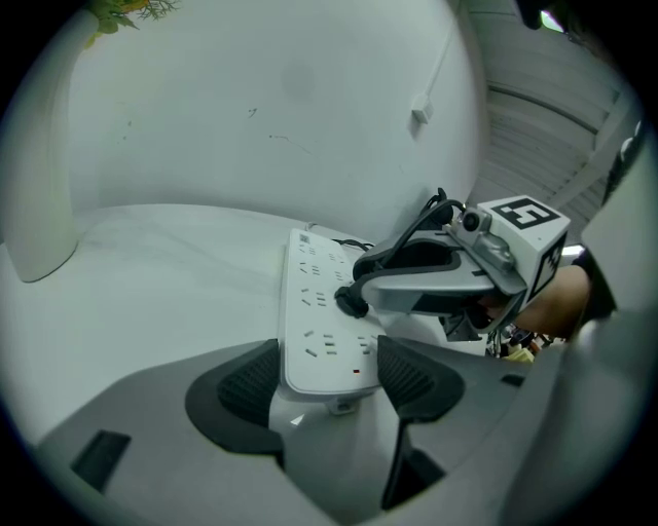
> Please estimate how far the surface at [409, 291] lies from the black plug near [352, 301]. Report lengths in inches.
Approximately 2 inches
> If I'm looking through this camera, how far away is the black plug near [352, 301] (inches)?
Approximately 5 inches
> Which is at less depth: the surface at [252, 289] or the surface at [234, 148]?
The surface at [252, 289]
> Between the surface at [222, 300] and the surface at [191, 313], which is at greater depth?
The surface at [222, 300]
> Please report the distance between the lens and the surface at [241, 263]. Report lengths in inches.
Approximately 7 inches
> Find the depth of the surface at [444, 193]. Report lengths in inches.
Approximately 28 inches
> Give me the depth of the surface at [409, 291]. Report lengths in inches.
Approximately 4 inches
